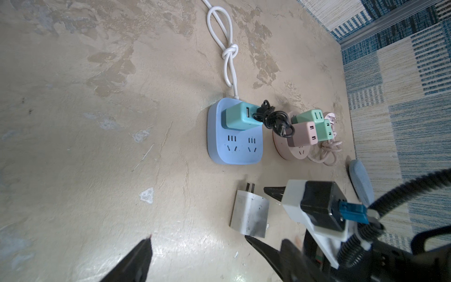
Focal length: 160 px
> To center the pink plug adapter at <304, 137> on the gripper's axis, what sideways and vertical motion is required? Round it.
right: 18cm / down: 6cm
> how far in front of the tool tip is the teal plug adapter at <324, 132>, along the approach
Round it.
24cm
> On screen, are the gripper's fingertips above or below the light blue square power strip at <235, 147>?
below
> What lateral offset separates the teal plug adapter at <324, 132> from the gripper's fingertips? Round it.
right: 23cm
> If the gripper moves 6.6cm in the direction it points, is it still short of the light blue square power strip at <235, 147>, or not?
yes
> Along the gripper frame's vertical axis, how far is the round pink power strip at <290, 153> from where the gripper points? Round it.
down: 10cm
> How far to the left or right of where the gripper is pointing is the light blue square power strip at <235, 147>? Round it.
right: 3cm
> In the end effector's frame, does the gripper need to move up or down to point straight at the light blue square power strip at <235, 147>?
down
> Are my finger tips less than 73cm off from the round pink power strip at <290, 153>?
yes
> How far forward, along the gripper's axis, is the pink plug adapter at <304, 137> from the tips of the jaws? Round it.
23cm
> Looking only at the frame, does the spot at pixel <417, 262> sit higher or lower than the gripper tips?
lower
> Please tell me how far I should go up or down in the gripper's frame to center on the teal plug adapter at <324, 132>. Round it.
down: 5cm
